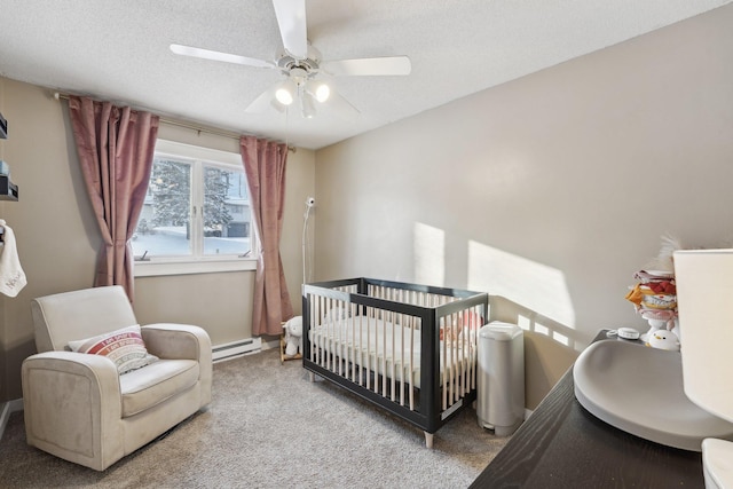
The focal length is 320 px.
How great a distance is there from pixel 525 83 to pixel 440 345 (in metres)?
1.83

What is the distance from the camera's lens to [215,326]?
322 cm

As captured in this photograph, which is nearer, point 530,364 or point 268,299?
point 530,364

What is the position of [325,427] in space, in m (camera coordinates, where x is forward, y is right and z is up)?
(2.10, -0.27, -1.21)

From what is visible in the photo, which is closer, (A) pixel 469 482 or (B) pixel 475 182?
(A) pixel 469 482

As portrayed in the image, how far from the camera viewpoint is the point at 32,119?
2330 mm

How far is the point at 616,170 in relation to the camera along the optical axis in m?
1.80

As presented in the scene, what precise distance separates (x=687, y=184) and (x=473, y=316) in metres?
1.36

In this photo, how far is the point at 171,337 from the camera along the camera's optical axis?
223cm

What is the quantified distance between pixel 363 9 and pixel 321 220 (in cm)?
257

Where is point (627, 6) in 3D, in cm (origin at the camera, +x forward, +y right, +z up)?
(151, 124, 113)

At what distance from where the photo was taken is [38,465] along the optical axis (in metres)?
1.72

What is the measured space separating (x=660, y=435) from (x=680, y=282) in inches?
15.8

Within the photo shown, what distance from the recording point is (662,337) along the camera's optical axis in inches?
51.3

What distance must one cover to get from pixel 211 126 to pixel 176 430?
2.64 meters

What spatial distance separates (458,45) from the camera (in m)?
1.82

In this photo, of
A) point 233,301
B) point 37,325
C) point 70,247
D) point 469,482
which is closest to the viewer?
point 469,482

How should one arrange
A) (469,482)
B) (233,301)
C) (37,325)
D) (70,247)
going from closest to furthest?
(469,482) → (37,325) → (70,247) → (233,301)

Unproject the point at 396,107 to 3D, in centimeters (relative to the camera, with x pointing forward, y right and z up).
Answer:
(266, 25, 115)

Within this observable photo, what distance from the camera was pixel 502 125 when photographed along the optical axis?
7.45ft

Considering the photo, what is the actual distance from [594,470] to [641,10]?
2.04m

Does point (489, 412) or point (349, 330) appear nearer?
point (489, 412)

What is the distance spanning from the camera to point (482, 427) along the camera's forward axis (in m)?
2.08
